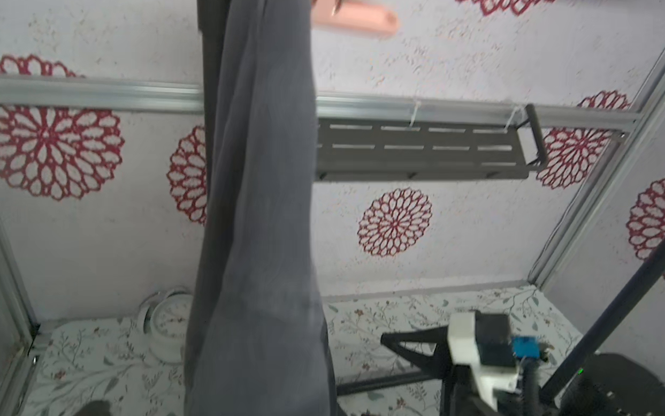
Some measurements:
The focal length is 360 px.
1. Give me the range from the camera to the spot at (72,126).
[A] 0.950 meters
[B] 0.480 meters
B
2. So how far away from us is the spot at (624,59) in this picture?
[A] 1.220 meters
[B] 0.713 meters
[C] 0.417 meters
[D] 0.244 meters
B
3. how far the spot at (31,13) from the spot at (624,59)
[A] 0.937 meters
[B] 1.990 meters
A
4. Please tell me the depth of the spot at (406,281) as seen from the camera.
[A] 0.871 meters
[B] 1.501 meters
A
